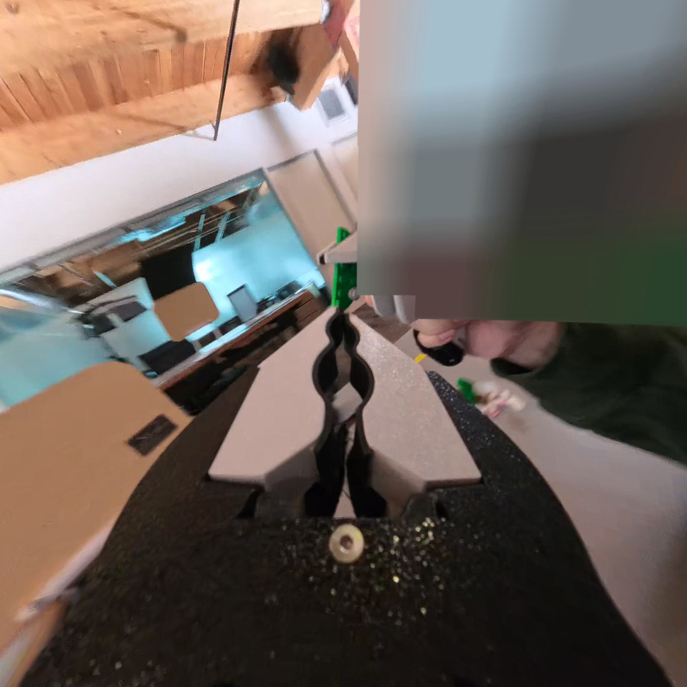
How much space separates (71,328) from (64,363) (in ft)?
1.236

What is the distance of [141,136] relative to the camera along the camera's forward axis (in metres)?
3.203

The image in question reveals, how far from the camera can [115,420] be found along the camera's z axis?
0.471m

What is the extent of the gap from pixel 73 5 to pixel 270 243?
2.446 metres

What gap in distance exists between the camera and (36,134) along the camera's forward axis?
2.789 meters

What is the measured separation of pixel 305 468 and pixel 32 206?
14.292 feet

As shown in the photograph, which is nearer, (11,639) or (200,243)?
(11,639)

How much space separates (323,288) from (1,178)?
3.535 m

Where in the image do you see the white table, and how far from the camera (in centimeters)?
(594, 520), 27.8 centimeters

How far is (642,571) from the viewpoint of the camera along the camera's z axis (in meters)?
0.235

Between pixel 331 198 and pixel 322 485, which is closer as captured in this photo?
pixel 322 485

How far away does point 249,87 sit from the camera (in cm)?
373.7

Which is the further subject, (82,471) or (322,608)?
(82,471)

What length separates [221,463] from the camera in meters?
0.067

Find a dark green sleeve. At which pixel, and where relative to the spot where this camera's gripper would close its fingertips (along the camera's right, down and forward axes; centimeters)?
[602, 386], offset (19.3, 4.8, 6.3)

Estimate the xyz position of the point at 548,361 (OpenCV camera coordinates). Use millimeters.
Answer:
(153, 13, 214)

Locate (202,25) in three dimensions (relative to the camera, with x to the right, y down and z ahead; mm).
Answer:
(-1171, -2647, 2397)

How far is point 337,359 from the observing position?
2.942 metres

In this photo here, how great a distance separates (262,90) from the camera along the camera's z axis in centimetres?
381.6

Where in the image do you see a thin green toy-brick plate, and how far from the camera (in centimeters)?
(342, 275), 16.4 centimeters
